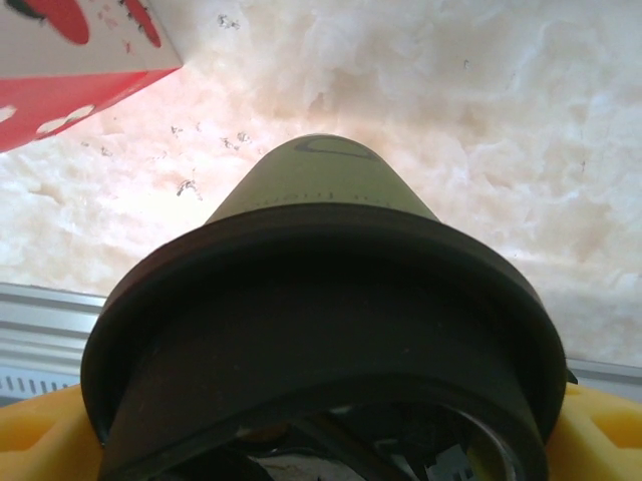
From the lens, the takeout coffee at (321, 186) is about 0.082 m away.
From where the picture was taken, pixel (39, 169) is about 0.287 m away.
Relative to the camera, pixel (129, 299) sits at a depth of 0.062 m.
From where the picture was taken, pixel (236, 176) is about 0.281 m away.
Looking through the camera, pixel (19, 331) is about 0.346 m away.
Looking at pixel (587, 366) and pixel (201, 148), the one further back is pixel (587, 366).
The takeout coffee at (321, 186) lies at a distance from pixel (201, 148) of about 0.217 m.
